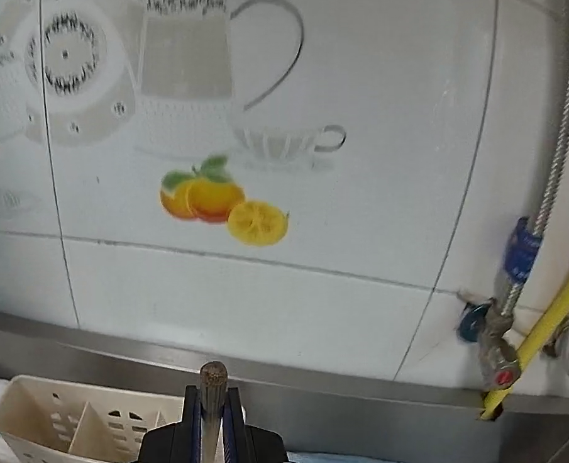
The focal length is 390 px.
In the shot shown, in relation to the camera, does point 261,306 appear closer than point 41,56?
No

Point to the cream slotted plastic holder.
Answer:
(75, 433)

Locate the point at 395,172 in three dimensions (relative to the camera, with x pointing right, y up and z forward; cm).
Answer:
(8.1, 4.4, 27.4)

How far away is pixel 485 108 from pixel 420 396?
26.8 cm

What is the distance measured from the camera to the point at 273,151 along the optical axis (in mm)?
272

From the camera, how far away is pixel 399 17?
22.7 centimetres

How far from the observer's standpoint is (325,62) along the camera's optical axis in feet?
0.801

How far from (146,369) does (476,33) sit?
40.4 centimetres

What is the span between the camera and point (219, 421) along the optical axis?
0.362 feet

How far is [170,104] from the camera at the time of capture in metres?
0.259

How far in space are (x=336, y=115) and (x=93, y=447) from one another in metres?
0.329

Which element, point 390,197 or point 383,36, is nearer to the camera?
point 383,36

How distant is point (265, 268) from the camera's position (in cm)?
31.4

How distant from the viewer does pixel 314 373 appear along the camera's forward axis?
0.353 metres

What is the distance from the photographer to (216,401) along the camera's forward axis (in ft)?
0.367

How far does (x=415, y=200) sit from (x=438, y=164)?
1.31 inches

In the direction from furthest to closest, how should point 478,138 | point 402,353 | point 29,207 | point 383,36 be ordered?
1. point 402,353
2. point 29,207
3. point 478,138
4. point 383,36

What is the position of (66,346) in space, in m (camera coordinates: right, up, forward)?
(-0.219, -0.113, 0.333)
